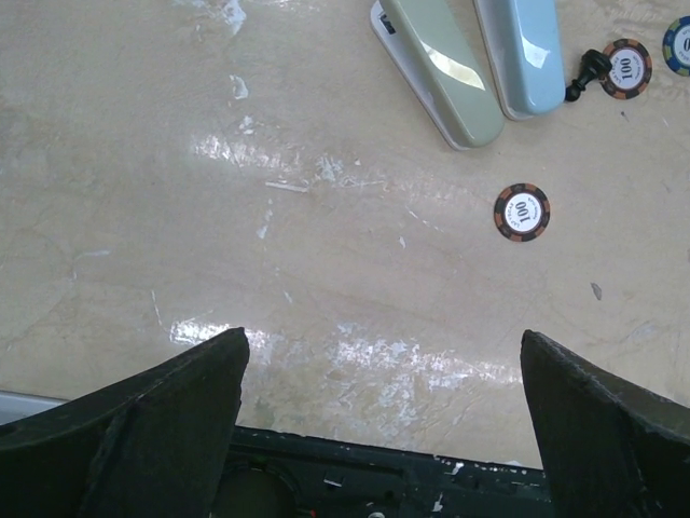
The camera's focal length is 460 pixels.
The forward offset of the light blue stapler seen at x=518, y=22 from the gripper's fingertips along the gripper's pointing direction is 18.9 cm.
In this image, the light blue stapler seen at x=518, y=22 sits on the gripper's right.
